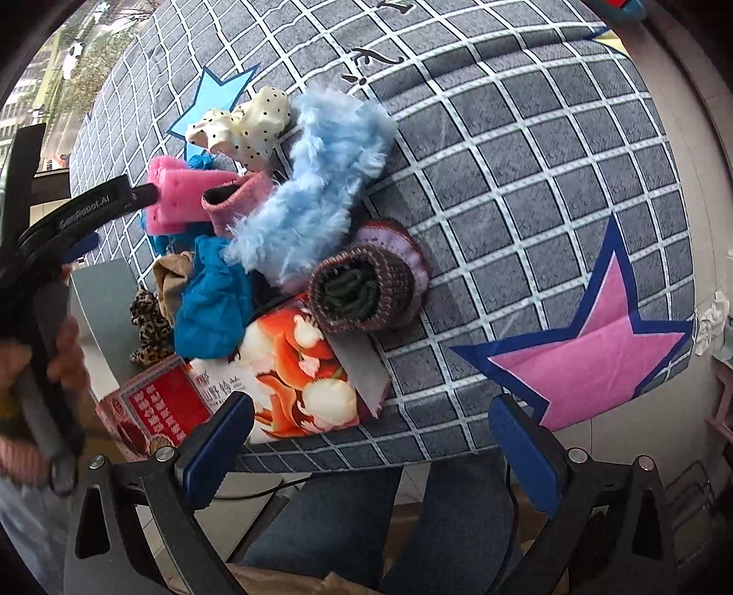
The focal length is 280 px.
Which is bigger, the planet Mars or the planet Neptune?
Neptune is much bigger than Mars.

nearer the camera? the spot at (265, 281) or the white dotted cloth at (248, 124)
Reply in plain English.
Pretty sure it's the white dotted cloth at (248, 124).

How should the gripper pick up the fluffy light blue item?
Close the jaws gently around its middle and lift slowly so the fluff isn't pulled out.

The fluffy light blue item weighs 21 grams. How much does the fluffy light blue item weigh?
It weighs 21 grams.

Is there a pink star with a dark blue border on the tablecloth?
Yes, there is.

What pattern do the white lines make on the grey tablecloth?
A grid of squares

